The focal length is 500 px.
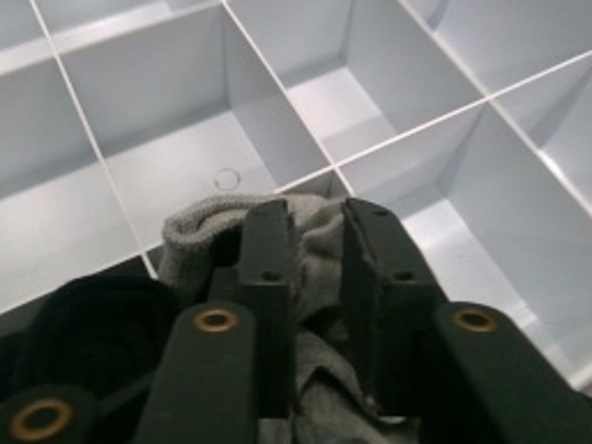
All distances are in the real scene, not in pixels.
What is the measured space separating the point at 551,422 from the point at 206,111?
7.55 inches

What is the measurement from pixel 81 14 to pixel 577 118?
227 millimetres

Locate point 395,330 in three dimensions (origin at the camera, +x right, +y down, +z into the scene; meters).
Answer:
(0.015, 0.017, 0.078)

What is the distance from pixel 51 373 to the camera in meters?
0.083

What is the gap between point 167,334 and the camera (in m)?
0.092

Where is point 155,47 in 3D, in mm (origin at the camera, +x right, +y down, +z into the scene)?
(-52, -64, 179)

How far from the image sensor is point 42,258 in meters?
0.184

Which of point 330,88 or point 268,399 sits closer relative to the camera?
point 268,399

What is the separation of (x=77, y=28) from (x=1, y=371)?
0.585 feet

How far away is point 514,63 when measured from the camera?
226 millimetres

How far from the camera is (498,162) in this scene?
178 millimetres

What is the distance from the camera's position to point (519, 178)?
0.567 ft

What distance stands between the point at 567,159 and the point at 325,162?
4.98 inches

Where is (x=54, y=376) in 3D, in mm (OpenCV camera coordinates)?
(-41, 26, 83)

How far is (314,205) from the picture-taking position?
0.123 metres

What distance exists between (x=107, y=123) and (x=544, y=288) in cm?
17.7

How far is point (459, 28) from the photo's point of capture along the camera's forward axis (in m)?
0.245

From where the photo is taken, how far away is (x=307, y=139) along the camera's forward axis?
16.0 cm

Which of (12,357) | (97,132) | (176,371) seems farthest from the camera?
(97,132)

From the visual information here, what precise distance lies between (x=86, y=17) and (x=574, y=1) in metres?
0.211

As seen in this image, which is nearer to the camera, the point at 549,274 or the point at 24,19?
the point at 549,274

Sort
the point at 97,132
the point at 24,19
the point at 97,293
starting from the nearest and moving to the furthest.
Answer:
the point at 97,293
the point at 97,132
the point at 24,19

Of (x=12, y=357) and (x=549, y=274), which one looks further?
(x=549, y=274)
